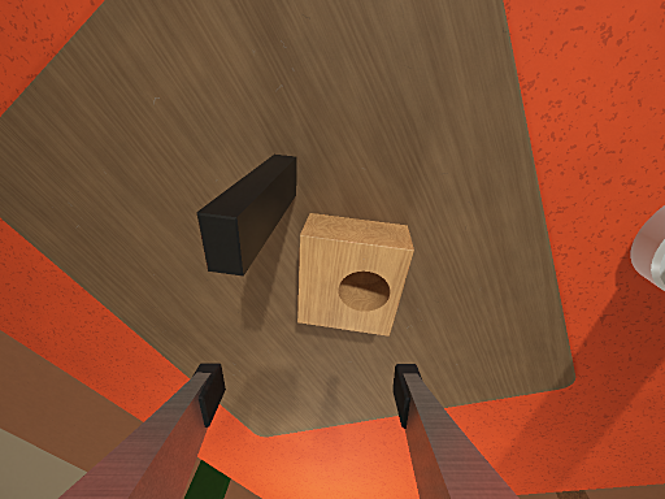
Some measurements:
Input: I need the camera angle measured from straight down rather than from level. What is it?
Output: About 32 deg
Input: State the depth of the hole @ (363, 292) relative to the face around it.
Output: About 3.6 cm
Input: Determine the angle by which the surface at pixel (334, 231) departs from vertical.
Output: About 0 deg
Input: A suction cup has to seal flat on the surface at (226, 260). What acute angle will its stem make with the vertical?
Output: About 0 deg
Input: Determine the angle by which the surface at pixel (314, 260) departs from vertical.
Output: About 90 deg
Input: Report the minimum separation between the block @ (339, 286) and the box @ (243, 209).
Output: About 1.9 cm
